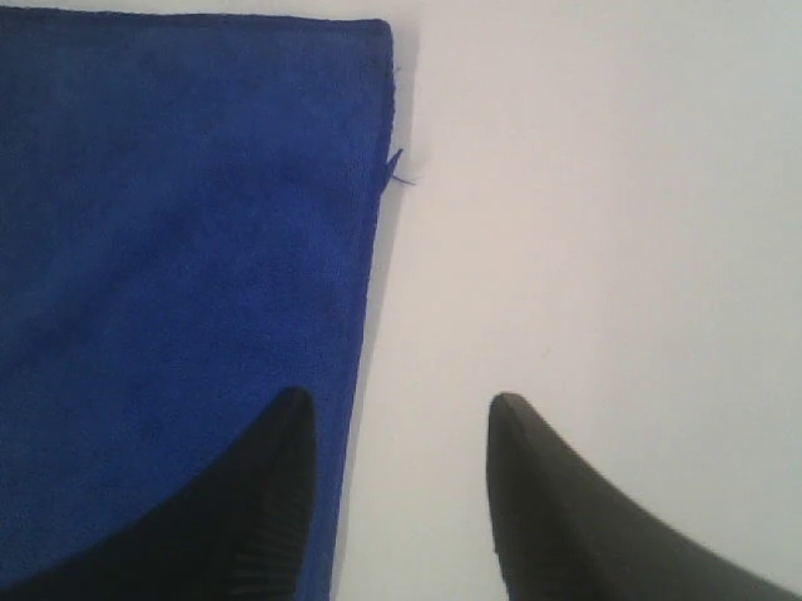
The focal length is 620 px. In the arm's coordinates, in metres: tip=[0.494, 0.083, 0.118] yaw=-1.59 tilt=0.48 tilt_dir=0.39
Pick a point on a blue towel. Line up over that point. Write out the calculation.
Blue towel: at (193, 159)
Where the gripper would land: (452, 383)
Error right in the image ≈ -0.107 m
Error up in the image ≈ 0.087 m
Image right, in the arm's axes = (cos(yaw), sin(yaw)) = (cos(-1.59), sin(-1.59)) = (-0.019, -1.000)
Image up, in the arm's axes = (-sin(yaw), cos(yaw)) = (1.000, -0.019)
Move = error right * image right + error up * image up = -0.107 * (-0.019, -1.000) + 0.087 * (1.000, -0.019) = (0.089, 0.105) m
Goal = tip + move = (0.494, 0.083) + (0.089, 0.105) = (0.583, 0.188) m
Length of the move = sqrt(0.089^2 + 0.105^2) = 0.138 m
Lined up before moving (within 0.02 m)? 0.138 >= 0.02, so no
